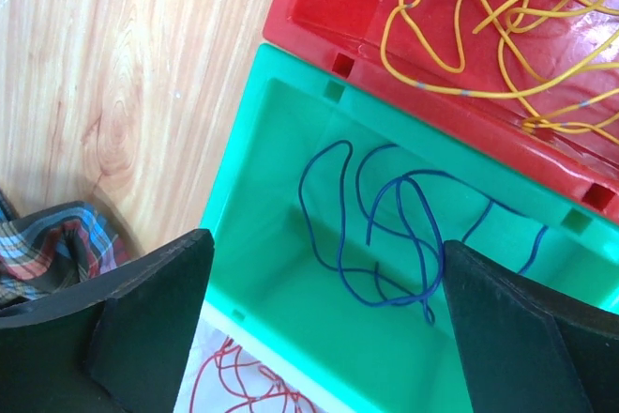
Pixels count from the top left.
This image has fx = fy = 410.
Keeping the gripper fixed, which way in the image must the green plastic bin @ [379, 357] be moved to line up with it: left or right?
left
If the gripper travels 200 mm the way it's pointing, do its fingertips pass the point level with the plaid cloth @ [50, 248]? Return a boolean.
true
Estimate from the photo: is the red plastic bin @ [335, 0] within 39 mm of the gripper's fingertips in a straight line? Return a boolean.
false
